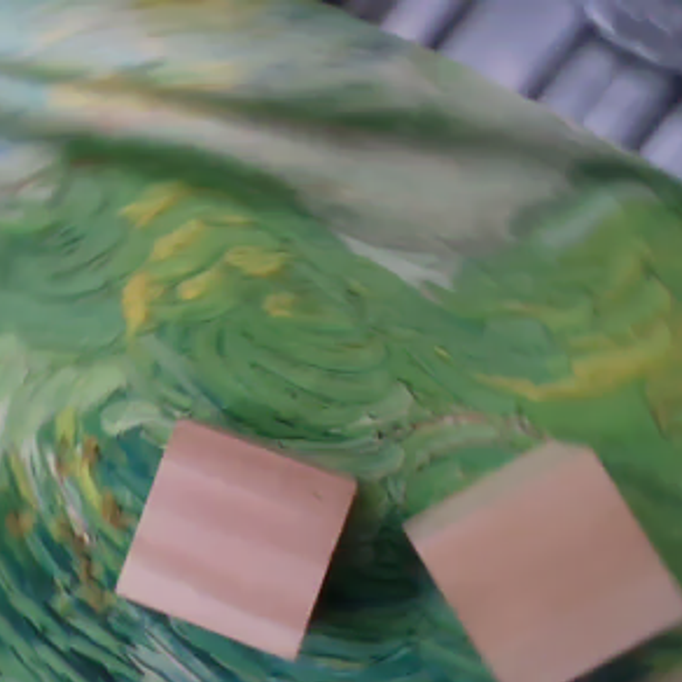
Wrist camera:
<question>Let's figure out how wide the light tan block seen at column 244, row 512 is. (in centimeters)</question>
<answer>It's about 6.0cm across.</answer>
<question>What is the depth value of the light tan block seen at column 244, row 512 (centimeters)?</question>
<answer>32.8cm or so.</answer>
